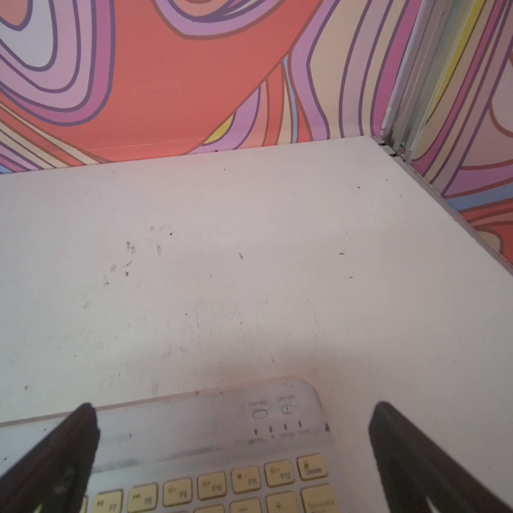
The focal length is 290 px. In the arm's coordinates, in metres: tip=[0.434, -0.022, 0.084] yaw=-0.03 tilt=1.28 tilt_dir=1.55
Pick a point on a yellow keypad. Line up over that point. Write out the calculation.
Yellow keypad: at (244, 476)
Spot straight below the gripper: (237, 475)
Offset right in the picture ≈ 0.004 m
Offset up in the picture ≈ -0.001 m
Picture right, in the arm's axes = (cos(yaw), sin(yaw)) = (cos(-0.03), sin(-0.03)) = (1.000, -0.030)
Picture up, in the arm's axes = (-sin(yaw), cos(yaw)) = (0.030, 1.000)
Move = offset right × picture right + offset up × picture up = 0.004 × (1.000, -0.030) + (-0.001) × (0.030, 1.000) = (0.004, -0.001) m
Goal = tip + move = (0.434, -0.022) + (0.004, -0.001) = (0.438, -0.023) m
Distance to move = √(0.004² + (-0.001)²) = 0.004 m
Lined up before the move (within 0.02 m)? 0.004 < 0.02, so yes
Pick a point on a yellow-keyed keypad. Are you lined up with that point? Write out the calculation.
Yellow-keyed keypad: at (210, 482)
Spot straight below the gripper: (237, 475)
Offset right in the picture ≈ -0.013 m
Offset up in the picture ≈ -0.003 m
Picture right, in the arm's axes = (cos(yaw), sin(yaw)) = (cos(-0.03), sin(-0.03)) = (1.000, -0.030)
Picture up, in the arm's axes = (-sin(yaw), cos(yaw)) = (0.030, 1.000)
Move = offset right × picture right + offset up × picture up = -0.013 × (1.000, -0.030) + (-0.003) × (0.030, 1.000) = (-0.013, -0.003) m
Goal = tip + move = (0.434, -0.022) + (-0.013, -0.003) = (0.421, -0.025) m
Distance to move = √((-0.013)² + (-0.003)²) = 0.013 m
Lined up (within 0.02 m)? 0.013 < 0.02, so yes
